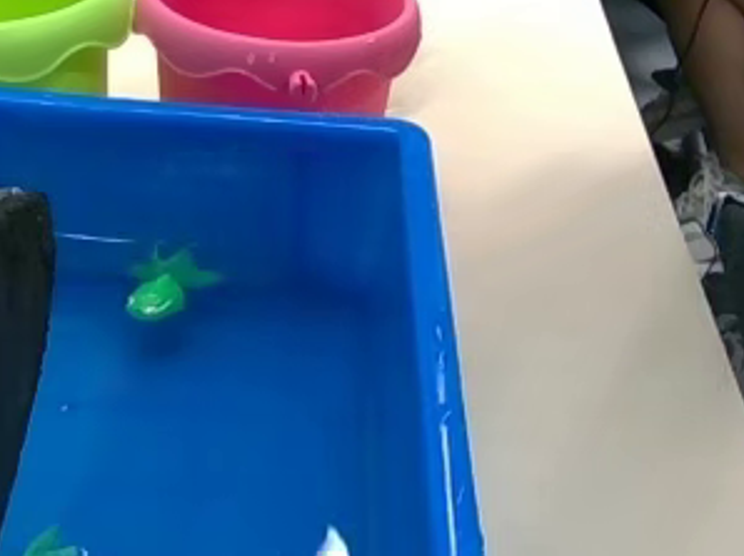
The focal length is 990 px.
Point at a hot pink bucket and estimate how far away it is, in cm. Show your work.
Pixel: (330, 48)
Edges: (135, 21), (419, 36)
Apparent size = √((419 − 135)² + (36 − 21)²) = 284 px
True size ≈ 10.9 cm
Depth = focal length × true size / apparent size = 990 × 10.9 / 284 = 38.0 cm
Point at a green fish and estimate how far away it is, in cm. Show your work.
Pixel: (171, 278)
Edges: (129, 309), (192, 261)
Apparent size = √((192 − 129)² + (309 − 261)²) = 79 px
True size ≈ 2.9 cm
Depth = focal length × true size / apparent size = 990 × 2.9 / 79 = 36.3 cm
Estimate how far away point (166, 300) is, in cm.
34.2
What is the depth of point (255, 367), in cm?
32.9
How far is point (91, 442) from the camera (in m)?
0.296
